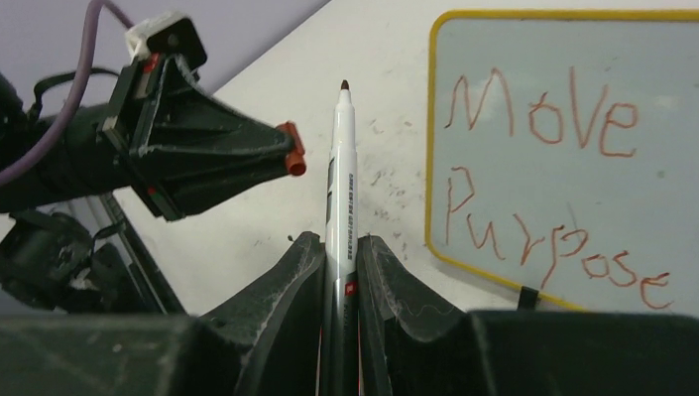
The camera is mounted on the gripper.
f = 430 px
Tell me how far into the scene the whiteboard at (694, 71) sits, measured from the camera. Give it in mm. Number only. -> 225
how about the surface at (138, 127), is it farther than 570 millimeters from the camera
Yes or no? -> no
Depth check: is the uncapped marker at (341, 170) in front of the surface at (664, 27) from the camera's point of view? Yes or no? -> yes
Work out how far the whiteboard at (694, 71) is from the surface at (0, 174). Give it in mm. Number only. -> 389
Estimate depth: the surface at (173, 345). Give it in mm. Number only. -> 31
What distance separates the surface at (202, 159) from the camera in mm? Number only. -> 237
Can you see whether the surface at (406, 202) or the surface at (0, 174) is farther from the camera? -> surface at (406, 202)
Along the viewing direction, how far away is the surface at (117, 300) in mm? Number only. -> 502
